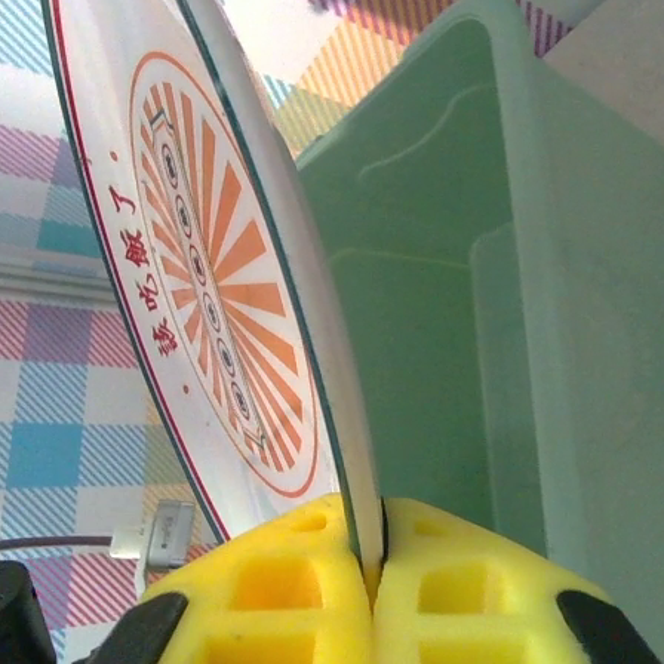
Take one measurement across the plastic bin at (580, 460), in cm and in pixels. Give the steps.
Physical size ≈ 26.9 cm
Edges: (451, 8), (598, 581)
Size in pixels = √((598 - 451)² + (581 - 8)²) = 592 px
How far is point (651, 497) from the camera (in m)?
0.258
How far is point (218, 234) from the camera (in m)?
0.132
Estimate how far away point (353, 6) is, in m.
0.459
